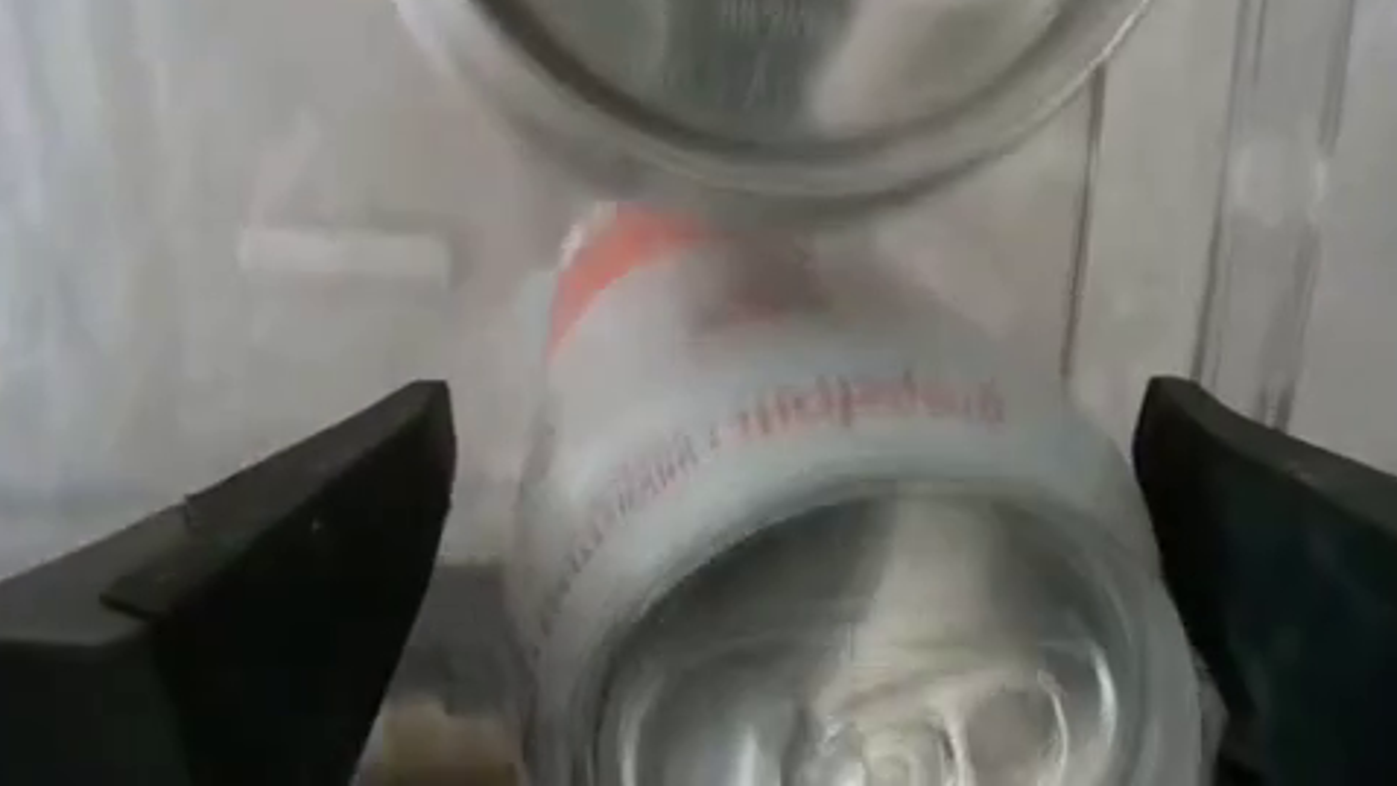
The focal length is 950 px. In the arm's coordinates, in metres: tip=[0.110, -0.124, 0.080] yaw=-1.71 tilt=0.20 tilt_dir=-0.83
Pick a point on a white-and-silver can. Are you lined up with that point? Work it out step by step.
White-and-silver can: pixel (837, 597)
Where the gripper would land: (804, 433)
Error right in the picture ≈ -0.002 m
Error up in the picture ≈ -0.006 m
Picture right, in the arm's axes = (cos(yaw), sin(yaw)) = (cos(-1.71), sin(-1.71)) = (-0.139, -0.990)
Picture up, in the arm's axes = (-sin(yaw), cos(yaw)) = (0.990, -0.139)
Move = error right × picture right + error up × picture up = -0.002 × (-0.139, -0.990) + (-0.006) × (0.990, -0.139) = (-0.006, 0.003) m
New position = tip + move = (0.110, -0.124) + (-0.006, 0.003) = (0.104, -0.121) m
Distance to move = √((-0.006)² + 0.003²) = 0.007 m
Lined up (within 0.02 m)? 0.007 < 0.02, so yes
